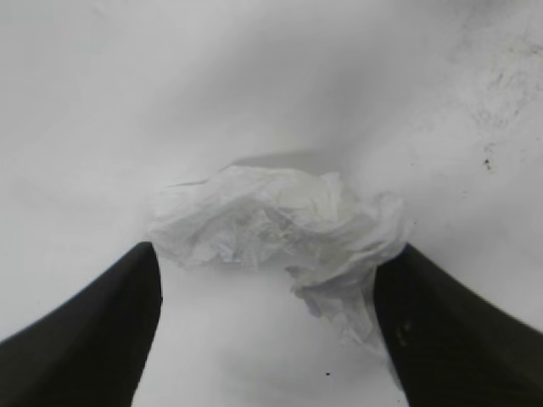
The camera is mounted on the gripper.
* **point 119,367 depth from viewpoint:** 0.091 meters
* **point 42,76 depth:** 0.162 meters
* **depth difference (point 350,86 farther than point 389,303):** 0.048 meters
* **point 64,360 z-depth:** 0.068 meters
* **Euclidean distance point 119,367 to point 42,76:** 0.121 meters
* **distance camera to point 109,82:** 0.161 meters
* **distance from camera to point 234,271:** 0.196 meters
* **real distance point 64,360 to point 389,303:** 0.077 meters
